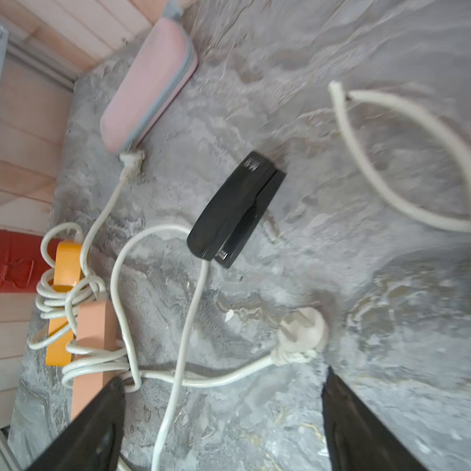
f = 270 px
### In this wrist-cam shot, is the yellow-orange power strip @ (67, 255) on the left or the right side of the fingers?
It's left for the yellow-orange power strip @ (67, 255).

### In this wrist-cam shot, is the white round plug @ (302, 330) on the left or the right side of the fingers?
It's right for the white round plug @ (302, 330).

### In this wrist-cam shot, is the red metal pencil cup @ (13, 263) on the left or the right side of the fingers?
It's left for the red metal pencil cup @ (13, 263).

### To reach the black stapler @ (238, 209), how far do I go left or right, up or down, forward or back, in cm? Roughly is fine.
Move the gripper 1cm to the right, 1cm up and 15cm forward.

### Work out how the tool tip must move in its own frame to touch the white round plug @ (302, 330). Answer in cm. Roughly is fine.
In the end effector's frame, the offset from the fingertips to the white round plug @ (302, 330) is 6cm to the right, 6cm down and 9cm forward.

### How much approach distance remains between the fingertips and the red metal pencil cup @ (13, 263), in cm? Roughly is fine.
27cm ahead.

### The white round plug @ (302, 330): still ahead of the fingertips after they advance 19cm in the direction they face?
No

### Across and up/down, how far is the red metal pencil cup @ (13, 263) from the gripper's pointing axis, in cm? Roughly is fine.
In gripper coordinates, pointing the fingers straight at the red metal pencil cup @ (13, 263) calls for a shift of 31cm to the left and 12cm down.

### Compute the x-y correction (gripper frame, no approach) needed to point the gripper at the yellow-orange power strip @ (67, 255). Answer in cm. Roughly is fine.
To center the yellow-orange power strip @ (67, 255) on the tool axis, the gripper moves 21cm to the left and 9cm down.

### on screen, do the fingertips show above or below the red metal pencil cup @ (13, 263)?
In the 2D image, the fingertips are below the red metal pencil cup @ (13, 263).

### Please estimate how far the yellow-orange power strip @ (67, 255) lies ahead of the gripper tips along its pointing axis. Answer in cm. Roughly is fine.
24cm or so.

